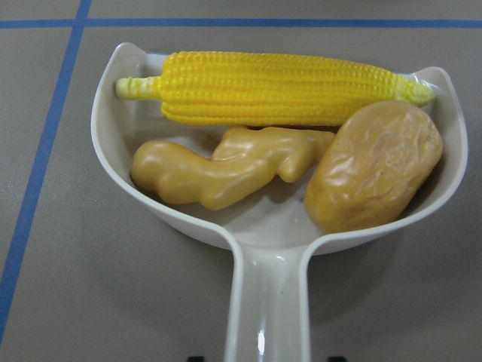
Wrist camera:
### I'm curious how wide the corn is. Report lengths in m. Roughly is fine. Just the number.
0.04

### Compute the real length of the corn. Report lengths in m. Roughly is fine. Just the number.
0.21

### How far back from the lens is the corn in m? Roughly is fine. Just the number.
0.21

